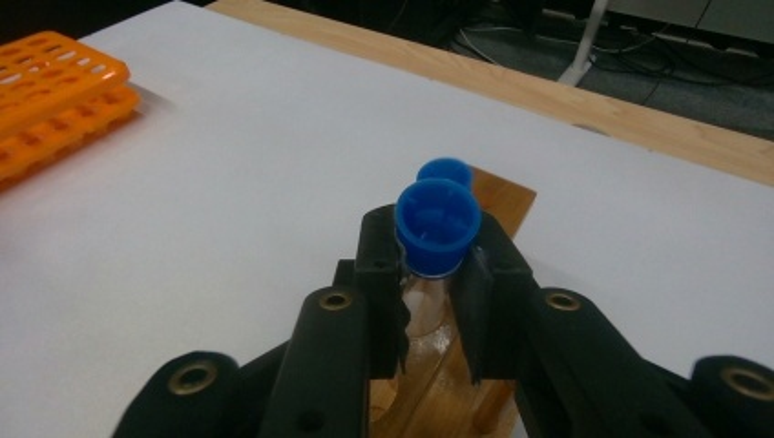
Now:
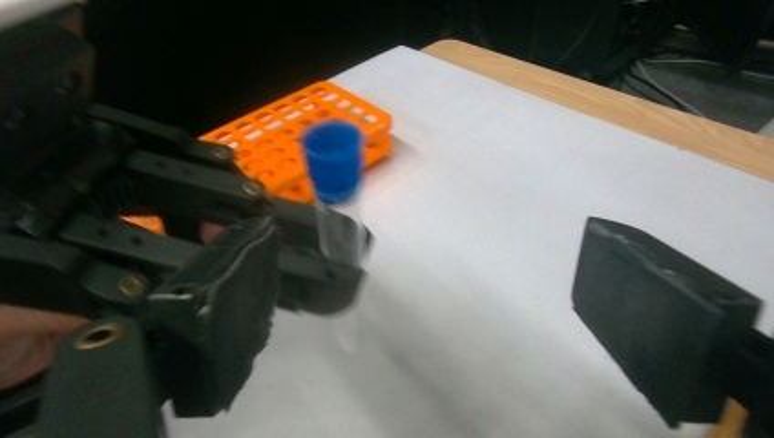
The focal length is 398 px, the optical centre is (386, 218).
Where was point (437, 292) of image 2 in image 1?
[173, 244]
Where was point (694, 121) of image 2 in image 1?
[453, 58]
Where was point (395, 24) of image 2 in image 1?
out of view
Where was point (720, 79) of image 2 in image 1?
[524, 43]
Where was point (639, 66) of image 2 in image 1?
[463, 34]
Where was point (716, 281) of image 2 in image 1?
on the gripper
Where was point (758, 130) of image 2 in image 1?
[553, 85]
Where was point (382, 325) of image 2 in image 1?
[102, 290]
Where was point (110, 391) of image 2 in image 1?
on the gripper
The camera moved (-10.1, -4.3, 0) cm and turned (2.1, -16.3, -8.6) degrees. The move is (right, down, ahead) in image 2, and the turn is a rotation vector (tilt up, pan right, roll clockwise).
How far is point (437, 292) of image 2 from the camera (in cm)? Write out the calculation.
Same point in image 1: (173, 244)
Lens distortion: small
With the camera's turn undone = (173, 244) rotated by (-2.1, 16.3, 8.6) degrees = (300, 234)
Shift in x = 300 - 437 = -137 px
Pixels from centre = 300 - 386 = -86 px
Depth = (focal length · move right - pixels from centre · move ahead) / shift = (398 · (-10.1) - (-86) · 0) / (-137) = (-4019.8 - 0) / (-137) = -4019.8 / (-137) = 29.3 cm
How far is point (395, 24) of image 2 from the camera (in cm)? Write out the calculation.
Same point in image 1: out of view, so can't triangulate
Depth ≈ 137.7 cm
